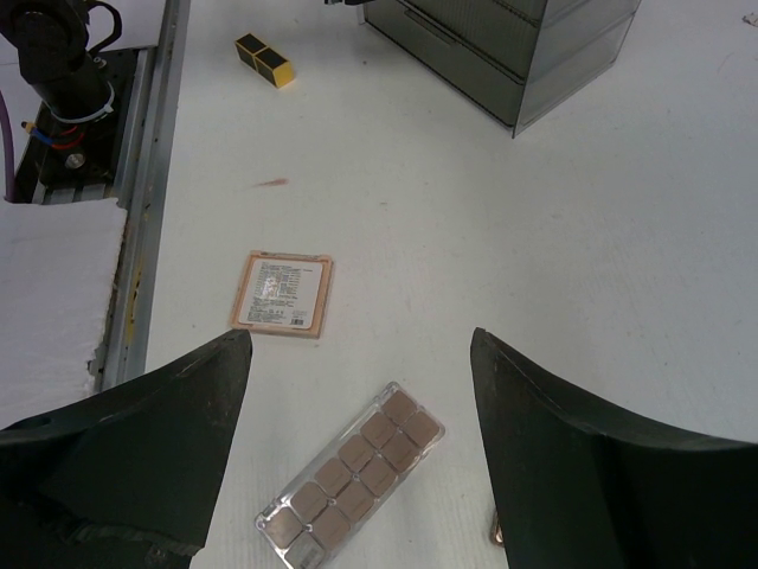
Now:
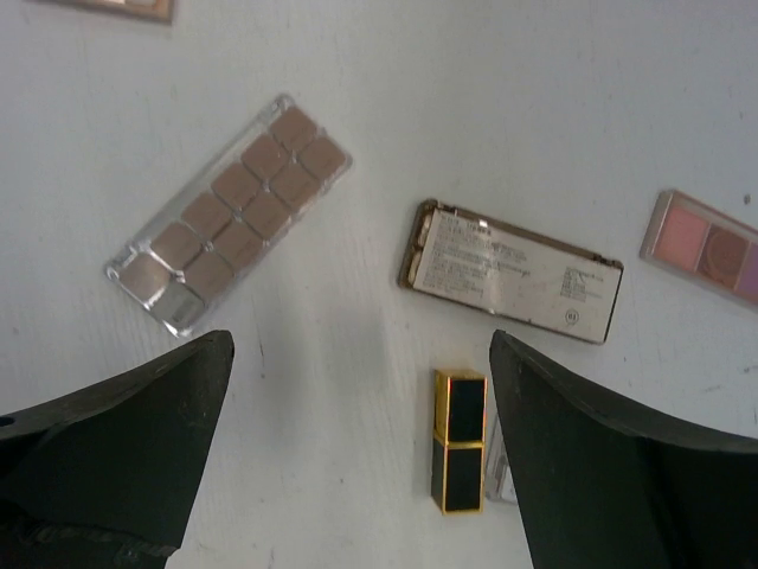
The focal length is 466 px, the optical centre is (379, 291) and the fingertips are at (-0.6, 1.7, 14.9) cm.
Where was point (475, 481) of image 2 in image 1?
out of view
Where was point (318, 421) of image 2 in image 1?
out of view
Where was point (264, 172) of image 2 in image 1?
[377, 441]
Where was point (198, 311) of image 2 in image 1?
[321, 559]
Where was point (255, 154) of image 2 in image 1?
[370, 427]
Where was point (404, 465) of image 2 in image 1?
out of view
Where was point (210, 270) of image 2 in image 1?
[332, 523]
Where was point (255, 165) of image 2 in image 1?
[370, 436]
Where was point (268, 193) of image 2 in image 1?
[380, 458]
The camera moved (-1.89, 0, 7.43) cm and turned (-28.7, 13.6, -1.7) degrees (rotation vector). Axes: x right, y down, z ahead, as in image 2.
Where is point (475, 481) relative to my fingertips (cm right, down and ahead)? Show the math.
Match in image 1: out of view, so can't triangulate
Estimated depth: about 24.7 cm
Right of the camera = (x - centre x) * depth / focal length = (475 - 379) * 24.7 / 466 = 5.1 cm
Down from the camera = (y - centre y) * depth / focal length = (481 - 291) * 24.7 / 466 = 10.1 cm
Offset = (right, down, depth) - fingertips = (5.1, 10.1, 24.7) - (-0.6, 1.7, 14.9) = (5.7, 8.4, 9.8) cm
Between the fingers? no
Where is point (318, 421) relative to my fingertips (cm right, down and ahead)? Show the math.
Match in image 1: out of view, so can't triangulate
Estimated depth: about 25.4 cm
Right of the camera = (x - centre x) * depth / focal length = (318 - 379) * 25.4 / 466 = -3.3 cm
Down from the camera = (y - centre y) * depth / focal length = (421 - 291) * 25.4 / 466 = 7.1 cm
Offset = (right, down, depth) - fingertips = (-3.3, 7.1, 25.4) - (-0.6, 1.7, 14.9) = (-2.7, 5.4, 10.5) cm
Between the fingers? no
